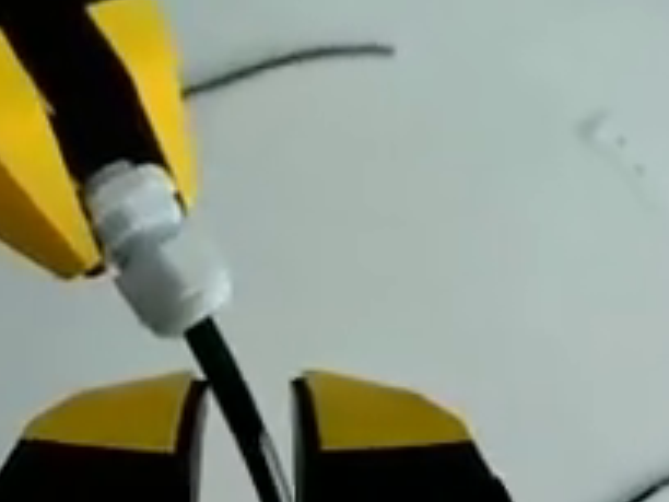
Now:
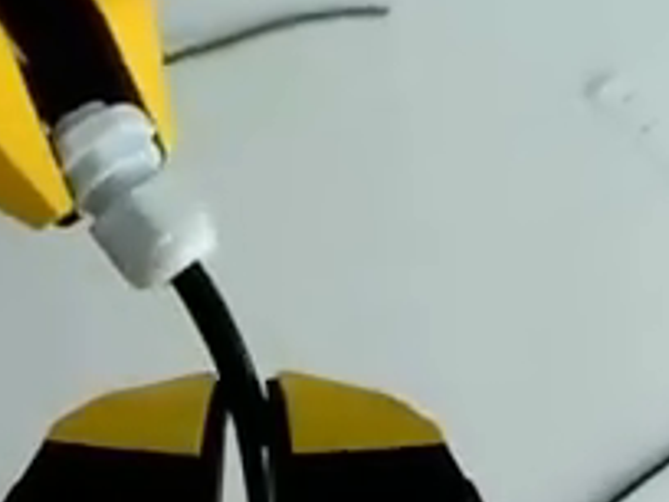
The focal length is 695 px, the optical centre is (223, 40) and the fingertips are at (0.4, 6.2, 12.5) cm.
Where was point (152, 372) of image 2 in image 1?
[131, 371]
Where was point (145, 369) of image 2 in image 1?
[125, 369]
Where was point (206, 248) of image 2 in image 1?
[222, 301]
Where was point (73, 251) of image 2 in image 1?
[97, 297]
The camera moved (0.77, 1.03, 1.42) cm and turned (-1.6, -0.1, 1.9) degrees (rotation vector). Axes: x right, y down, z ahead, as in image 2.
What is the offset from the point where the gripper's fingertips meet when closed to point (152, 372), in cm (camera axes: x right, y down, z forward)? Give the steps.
In image 1: (131, 371)
Lens distortion: too large to triangulate
Depth ~ 29.1 cm
Right of the camera ~ -3.3 cm
Down from the camera ~ 15.2 cm
Offset = (right, down, depth) - fingertips = (-3.3, 15.2, 29.1) - (0.4, 6.2, 12.5) = (-3.7, 9.0, 16.6) cm
Between the fingers? no
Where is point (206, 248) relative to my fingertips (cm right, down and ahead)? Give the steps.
In image 1: (222, 301)
Lens distortion: small
Corrected for the turn = (222, 301) rotated by (1.6, 0.1, -1.9) degrees = (231, 279)
Parallax in y = 279 - 248 = 31 px
Pixels from centre = 279 - 40 = 239 px
Depth = (focal length * move down - pixels from centre * move ahead) / parallax = (695 * 1.03 - 239 * 1.42) / 31 = (715.85 - 339.38) / 31 = 376.47 / 31 = 12.1 cm
Right of the camera = (x - centre x) * depth / focal length = (206 - 223) * 12.1 / 695 = -0.3 cm
Down from the camera = (y - centre y) * depth / focal length = (248 - 40) * 12.1 / 695 = 3.6 cm
Offset = (right, down, depth) - fingertips = (-0.3, 3.6, 12.1) - (0.4, 6.2, 12.5) = (-0.7, -2.6, -0.4) cm
Between the fingers? no
